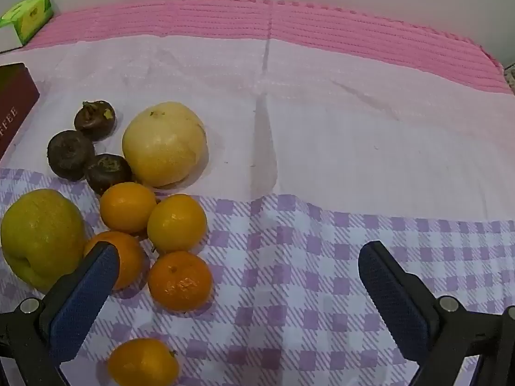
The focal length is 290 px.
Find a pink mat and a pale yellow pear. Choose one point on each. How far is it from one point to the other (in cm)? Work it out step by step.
Pink mat: pixel (287, 23), depth ≈ 38.1 cm
Pale yellow pear: pixel (164, 143), depth ≈ 18.7 cm
Offset across the image ≈ 22.7 cm
Depth offset = 38.1 - 18.7 = 19.4 cm
Total distance = √(offset across the image² + depth offset²) = √(22.7² + 19.4²) = 29.9 cm
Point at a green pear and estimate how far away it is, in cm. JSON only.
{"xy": [41, 238], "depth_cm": 12.9}
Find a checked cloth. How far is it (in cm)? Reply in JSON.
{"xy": [333, 279], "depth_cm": 17.1}
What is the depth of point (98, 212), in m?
0.197
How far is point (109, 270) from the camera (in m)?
0.096
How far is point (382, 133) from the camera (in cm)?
25.2
